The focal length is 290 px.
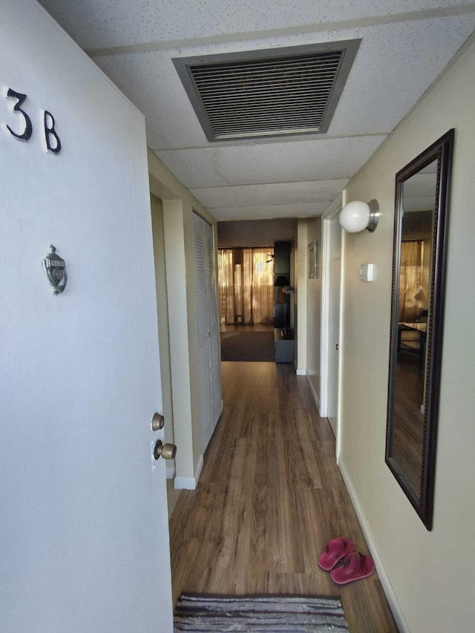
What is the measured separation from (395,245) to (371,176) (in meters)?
0.54

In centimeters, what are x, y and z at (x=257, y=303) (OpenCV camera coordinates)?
(65, -44, 956)

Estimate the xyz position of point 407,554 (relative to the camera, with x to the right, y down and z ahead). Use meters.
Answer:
(0.68, 0.95, 1.17)

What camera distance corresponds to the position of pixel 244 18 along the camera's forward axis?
0.69 meters

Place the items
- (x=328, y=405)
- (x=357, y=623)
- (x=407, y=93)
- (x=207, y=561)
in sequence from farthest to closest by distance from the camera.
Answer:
(x=328, y=405)
(x=207, y=561)
(x=357, y=623)
(x=407, y=93)

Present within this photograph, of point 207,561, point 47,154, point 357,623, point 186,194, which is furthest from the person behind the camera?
point 186,194

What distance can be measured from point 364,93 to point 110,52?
2.58ft

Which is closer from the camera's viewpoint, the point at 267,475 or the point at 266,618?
the point at 266,618

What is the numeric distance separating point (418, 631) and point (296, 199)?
2399mm

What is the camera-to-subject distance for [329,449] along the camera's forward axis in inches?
99.7

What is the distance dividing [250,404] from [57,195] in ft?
10.7

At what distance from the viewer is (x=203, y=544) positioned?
1.65 meters

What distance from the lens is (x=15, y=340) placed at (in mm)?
482

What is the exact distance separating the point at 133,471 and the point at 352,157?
1.70 m

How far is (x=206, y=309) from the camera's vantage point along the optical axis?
2578mm

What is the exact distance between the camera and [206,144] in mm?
1314

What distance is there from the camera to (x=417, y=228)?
3.62ft

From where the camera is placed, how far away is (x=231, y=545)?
1.64m

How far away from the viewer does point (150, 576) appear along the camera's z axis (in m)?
0.92

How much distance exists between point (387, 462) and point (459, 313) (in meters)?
0.86

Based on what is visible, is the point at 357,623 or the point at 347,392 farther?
the point at 347,392

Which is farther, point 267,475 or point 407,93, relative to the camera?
point 267,475

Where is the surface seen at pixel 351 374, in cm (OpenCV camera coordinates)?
(78, 40, 199)
